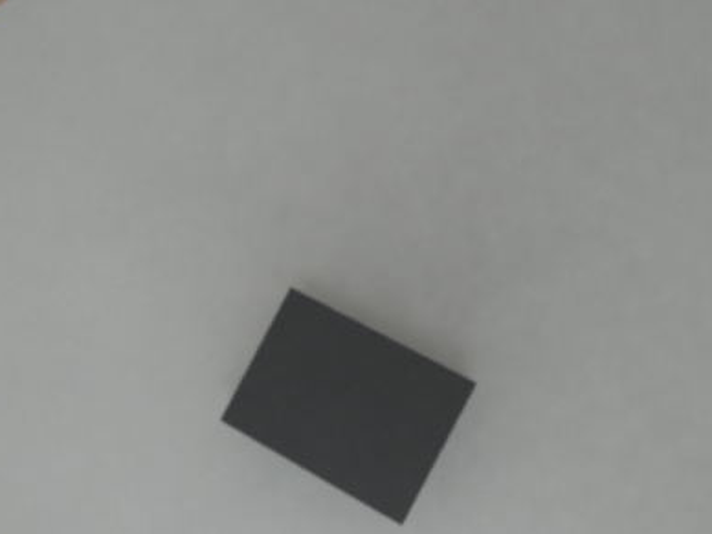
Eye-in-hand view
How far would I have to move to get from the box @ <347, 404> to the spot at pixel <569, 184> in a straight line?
12.0 centimeters
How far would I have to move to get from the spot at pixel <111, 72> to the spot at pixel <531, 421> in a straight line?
22.8 centimeters
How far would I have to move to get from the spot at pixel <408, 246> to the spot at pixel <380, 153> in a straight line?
4.0 centimeters
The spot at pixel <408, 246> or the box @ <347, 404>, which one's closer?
The box @ <347, 404>
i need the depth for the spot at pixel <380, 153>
26.8 centimeters
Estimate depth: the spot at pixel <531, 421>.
24.3 centimeters
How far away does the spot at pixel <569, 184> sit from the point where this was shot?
25.9 centimeters
